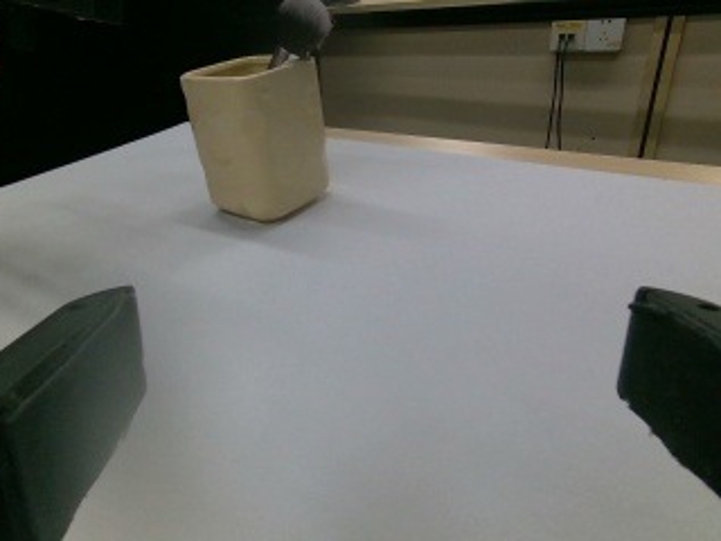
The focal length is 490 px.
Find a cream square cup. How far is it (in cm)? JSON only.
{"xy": [253, 107], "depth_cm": 32.7}
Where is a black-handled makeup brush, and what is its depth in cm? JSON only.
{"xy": [298, 43], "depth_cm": 34.4}
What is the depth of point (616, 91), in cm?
128.5
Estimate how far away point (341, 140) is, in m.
0.542
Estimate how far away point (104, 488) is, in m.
0.189
